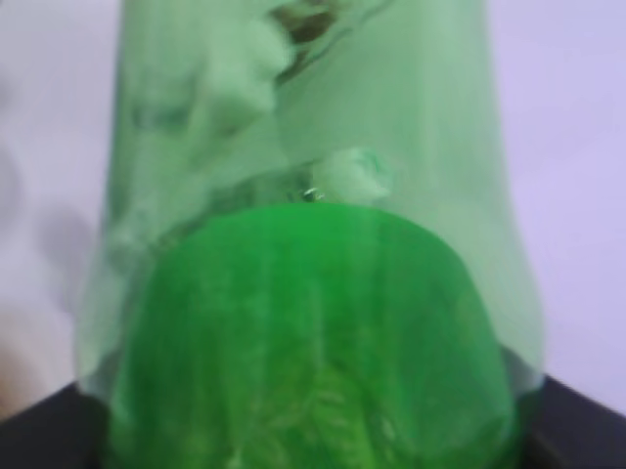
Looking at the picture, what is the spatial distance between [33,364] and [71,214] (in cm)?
10.9

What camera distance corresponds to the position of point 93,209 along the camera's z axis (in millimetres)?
366

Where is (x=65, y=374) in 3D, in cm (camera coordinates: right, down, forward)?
(-15.8, 10.0, 30.6)

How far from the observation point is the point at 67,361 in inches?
12.23

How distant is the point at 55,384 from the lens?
0.299 m

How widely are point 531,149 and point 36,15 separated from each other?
1.359ft

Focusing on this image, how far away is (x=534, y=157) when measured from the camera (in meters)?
0.377

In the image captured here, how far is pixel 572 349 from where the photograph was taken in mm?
362

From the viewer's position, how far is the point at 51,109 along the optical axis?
1.231 feet

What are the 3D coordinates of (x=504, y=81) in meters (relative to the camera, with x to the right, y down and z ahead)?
(0.151, -0.108, 0.386)

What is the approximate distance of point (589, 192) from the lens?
0.366 m

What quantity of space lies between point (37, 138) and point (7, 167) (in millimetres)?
34

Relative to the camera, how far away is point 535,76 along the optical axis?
0.379 metres

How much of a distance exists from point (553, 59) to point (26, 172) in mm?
402

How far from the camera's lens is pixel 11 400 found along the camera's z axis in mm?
279

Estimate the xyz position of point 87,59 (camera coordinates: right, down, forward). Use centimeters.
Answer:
(-19.0, -13.2, 40.4)

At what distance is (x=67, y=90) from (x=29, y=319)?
0.186 m
